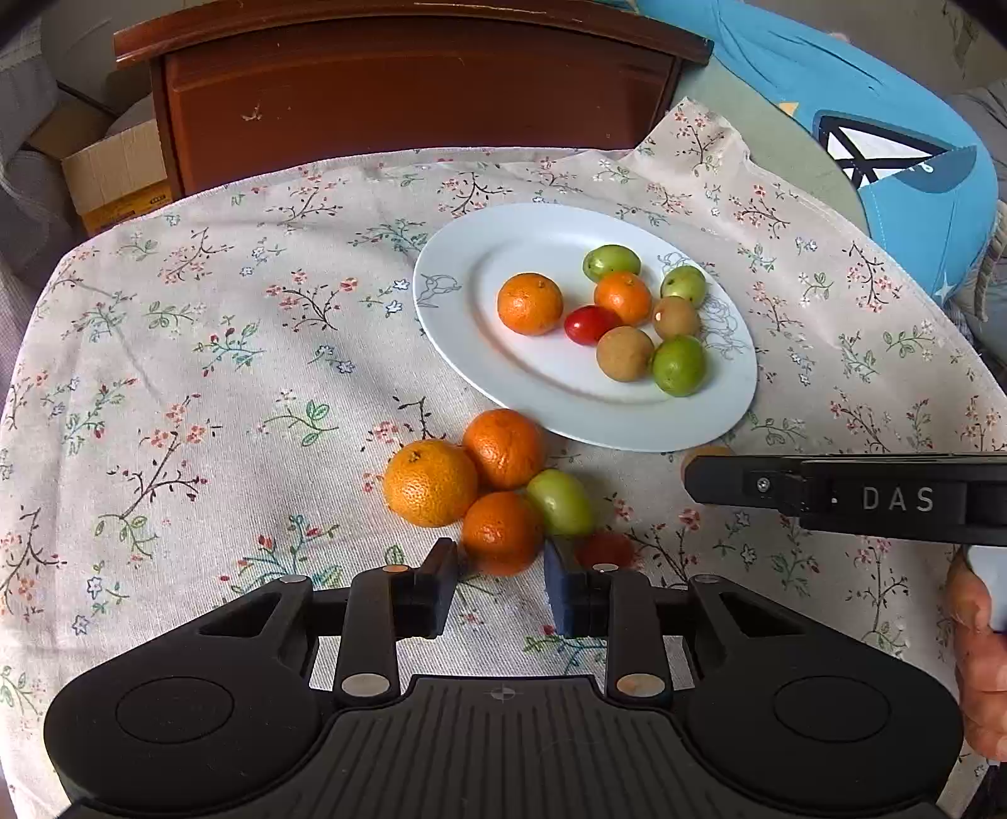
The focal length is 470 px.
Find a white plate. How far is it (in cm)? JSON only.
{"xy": [478, 352], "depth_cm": 21.7}
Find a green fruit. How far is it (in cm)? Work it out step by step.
Location: (561, 503)
Endpoints: (544, 470), (581, 536)
Size in pixels = √((581 - 544)² + (536 - 470)²) = 76 px
Real size ≈ 2.9 cm
Distance from the camera = focal length × real size / size in pixels = 470 × 2.9 / 76 = 17.9 cm
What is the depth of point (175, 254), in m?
0.244
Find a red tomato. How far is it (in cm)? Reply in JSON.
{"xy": [608, 549], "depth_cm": 16.3}
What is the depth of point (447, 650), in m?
0.149
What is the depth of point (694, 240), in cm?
33.8
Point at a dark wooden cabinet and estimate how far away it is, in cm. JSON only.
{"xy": [409, 82], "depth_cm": 27.3}
